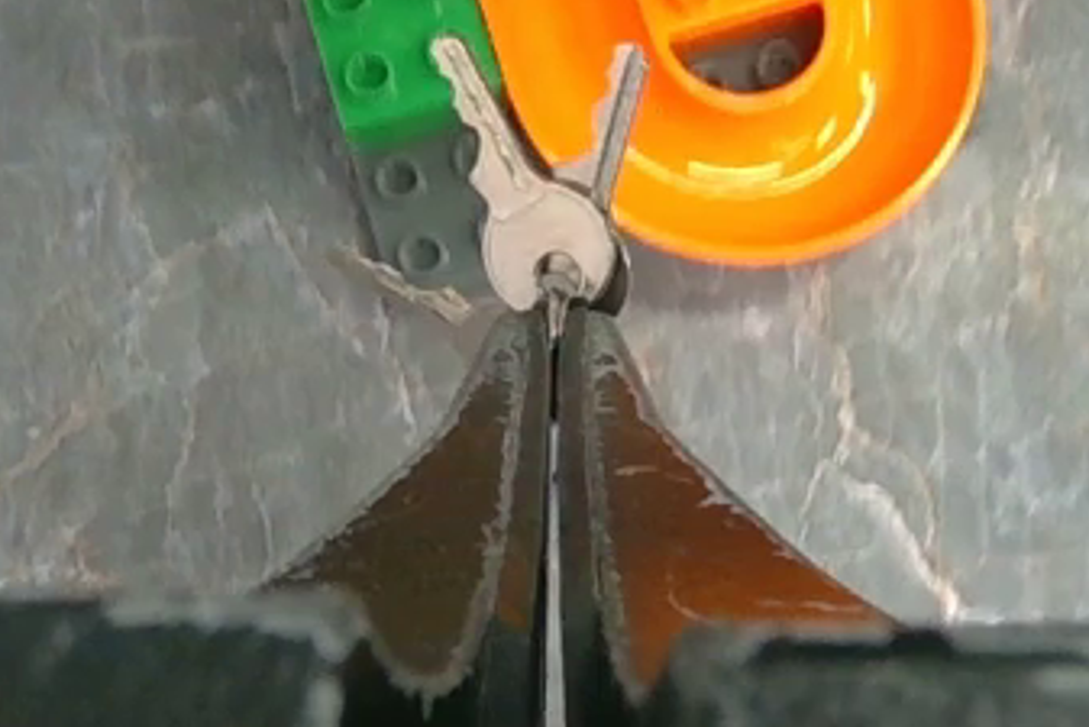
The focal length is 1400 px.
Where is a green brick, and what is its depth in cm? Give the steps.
Position in the image: (386, 4)
Opposite edges: (326, 71), (479, 19)
Size in the image = sqrt((479 - 326)^2 + (71 - 19)^2) = 162 px
Physical size ≈ 3.0 cm
Distance from the camera = focal length * physical size / size in the image = 1400 * 3.0 / 162 = 25.9 cm
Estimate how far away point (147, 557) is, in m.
0.269
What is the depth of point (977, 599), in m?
0.275
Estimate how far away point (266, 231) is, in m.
0.285
